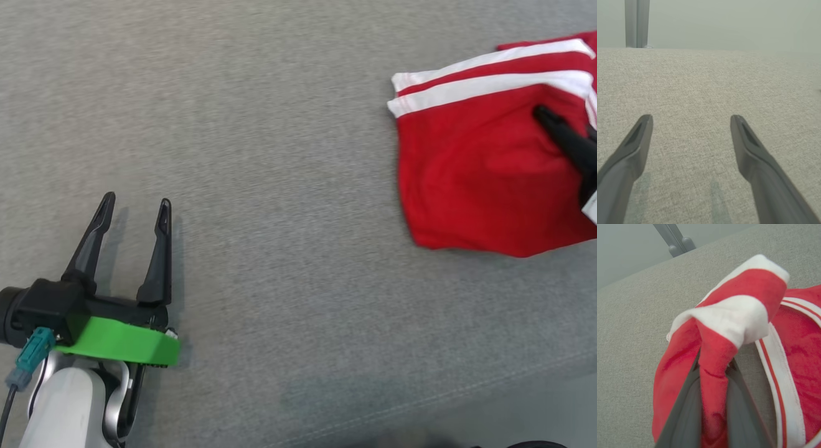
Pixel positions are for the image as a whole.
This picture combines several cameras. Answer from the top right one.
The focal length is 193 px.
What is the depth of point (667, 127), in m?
0.166
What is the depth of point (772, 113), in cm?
21.0
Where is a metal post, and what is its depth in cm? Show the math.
Location: (641, 9)
Endpoints: (625, 10), (649, 10)
Size in the image = 649 - 625 = 24 px
Physical size ≈ 7.2 cm
Distance = focal length * physical size / size in the image = 193 * 7.2 / 24 = 57.9 cm
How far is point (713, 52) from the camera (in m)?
0.363
